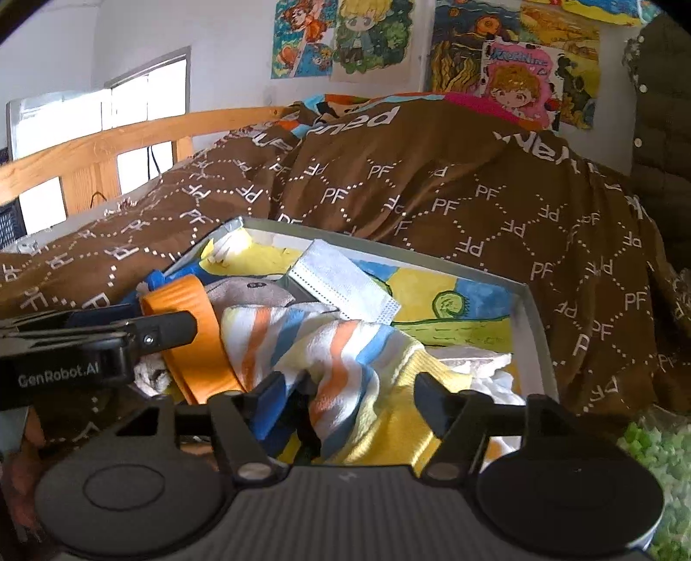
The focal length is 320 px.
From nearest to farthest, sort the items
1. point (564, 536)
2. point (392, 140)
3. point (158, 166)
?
point (564, 536) → point (392, 140) → point (158, 166)

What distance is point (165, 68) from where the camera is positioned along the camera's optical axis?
1.16 metres

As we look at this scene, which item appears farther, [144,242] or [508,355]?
[144,242]

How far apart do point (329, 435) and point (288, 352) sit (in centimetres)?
5.3

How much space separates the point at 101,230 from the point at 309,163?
1.054 ft

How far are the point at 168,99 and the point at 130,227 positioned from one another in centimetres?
141.8

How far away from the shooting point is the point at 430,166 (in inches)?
17.30

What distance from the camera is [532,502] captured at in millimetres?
39

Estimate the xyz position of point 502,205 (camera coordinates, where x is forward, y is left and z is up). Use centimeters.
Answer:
(40.3, -21.7, 10.8)

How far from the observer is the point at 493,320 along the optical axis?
12.19 inches

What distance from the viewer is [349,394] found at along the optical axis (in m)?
0.16

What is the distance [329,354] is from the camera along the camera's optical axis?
0.17 metres

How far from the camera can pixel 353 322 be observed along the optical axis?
0.19 meters

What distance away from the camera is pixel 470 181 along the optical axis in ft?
1.40

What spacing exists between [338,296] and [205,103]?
1.36 metres

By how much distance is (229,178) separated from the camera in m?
0.47

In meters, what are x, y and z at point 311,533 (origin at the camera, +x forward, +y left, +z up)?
(0.038, 0.005, -0.039)

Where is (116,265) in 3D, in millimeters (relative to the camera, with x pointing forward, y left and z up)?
(250, 217, 18)

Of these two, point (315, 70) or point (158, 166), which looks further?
point (158, 166)

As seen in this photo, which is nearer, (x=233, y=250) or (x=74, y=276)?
(x=74, y=276)

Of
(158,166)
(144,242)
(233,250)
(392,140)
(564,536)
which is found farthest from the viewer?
(158,166)

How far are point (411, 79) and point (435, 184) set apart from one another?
657mm

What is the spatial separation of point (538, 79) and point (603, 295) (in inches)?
29.32
